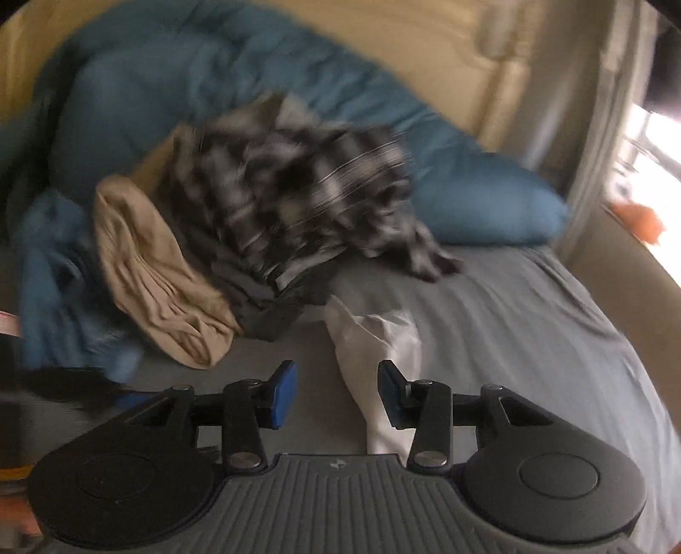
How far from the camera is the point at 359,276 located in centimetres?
46.7

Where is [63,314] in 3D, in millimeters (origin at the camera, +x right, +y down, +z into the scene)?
(-255, 19, 214)

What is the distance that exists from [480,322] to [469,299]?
50 mm

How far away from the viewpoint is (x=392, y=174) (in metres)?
0.37

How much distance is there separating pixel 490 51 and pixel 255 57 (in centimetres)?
85.5

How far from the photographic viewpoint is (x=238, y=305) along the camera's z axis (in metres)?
0.35

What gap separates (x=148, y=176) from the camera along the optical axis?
0.30m

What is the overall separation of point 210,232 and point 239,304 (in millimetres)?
89

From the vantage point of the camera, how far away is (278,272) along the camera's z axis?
1.204 feet

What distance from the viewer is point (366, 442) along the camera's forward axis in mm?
288

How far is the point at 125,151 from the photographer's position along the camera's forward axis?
31.1 cm

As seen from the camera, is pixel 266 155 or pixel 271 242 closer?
pixel 266 155

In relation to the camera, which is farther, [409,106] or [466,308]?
[409,106]

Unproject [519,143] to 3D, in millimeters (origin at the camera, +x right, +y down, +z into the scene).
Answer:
(730, -608, 1031)

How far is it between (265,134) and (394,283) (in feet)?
0.92

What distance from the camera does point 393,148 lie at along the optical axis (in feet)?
1.24

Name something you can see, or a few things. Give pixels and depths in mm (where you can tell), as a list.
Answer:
- white garment (382, 353)
- blue duvet (191, 77): 345 mm

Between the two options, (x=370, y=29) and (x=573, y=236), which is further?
(x=573, y=236)
